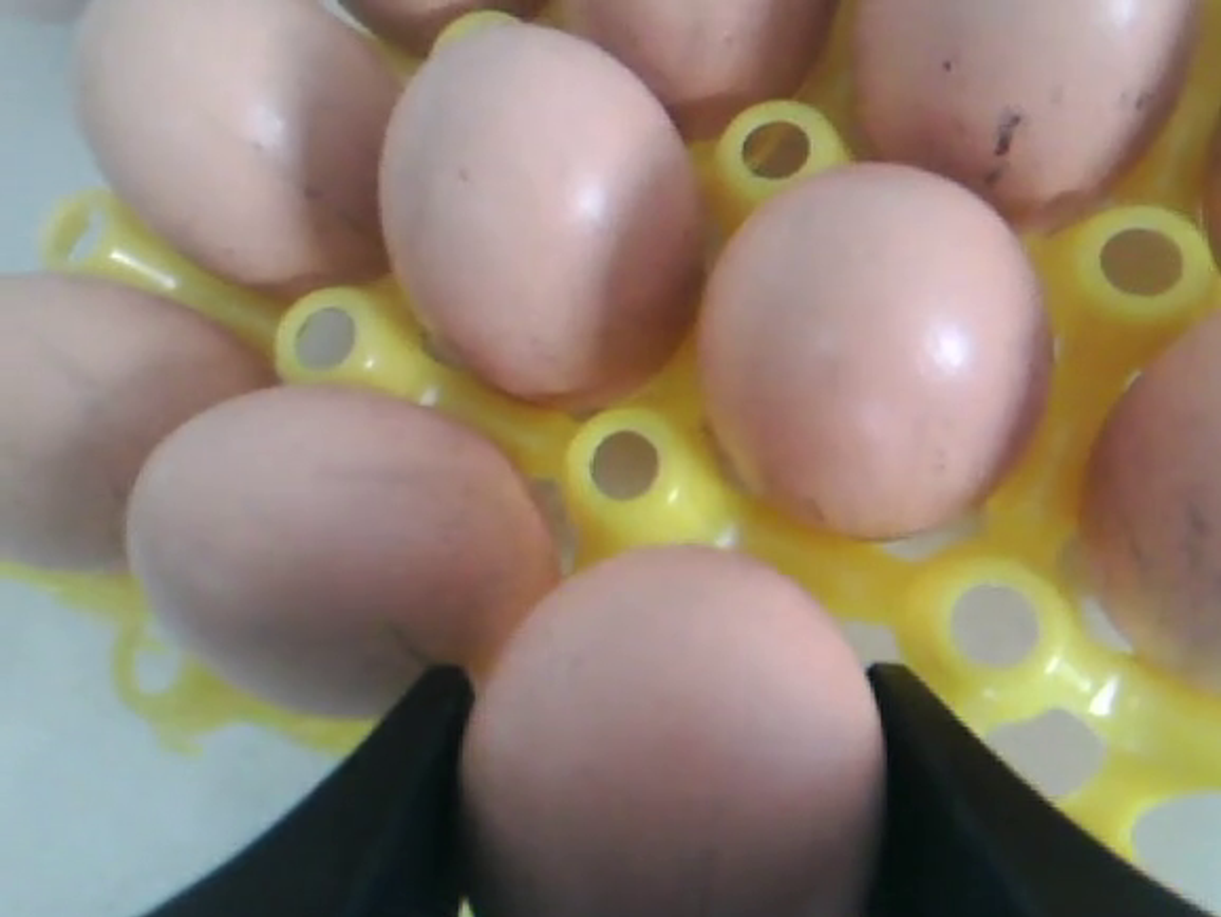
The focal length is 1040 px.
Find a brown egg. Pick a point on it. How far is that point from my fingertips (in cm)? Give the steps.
Where the fingertips would meet: pixel (668, 740), depth ≈ 12.0 cm
Brown egg: pixel (672, 761), depth ≈ 8.7 cm
Forward = object depth - fingertip depth = 8.7 - 12.0 = -3.3 cm
Right of the fingertips ≈ 0.1 cm
Down from the fingertips ≈ -0.7 cm
Distance = √(forward² + right² + down²) = √((-3.3)² + 0.1² + (-0.7)²) = 3.4 cm
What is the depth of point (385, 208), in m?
0.14
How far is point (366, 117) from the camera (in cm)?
16.1
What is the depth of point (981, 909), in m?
0.08
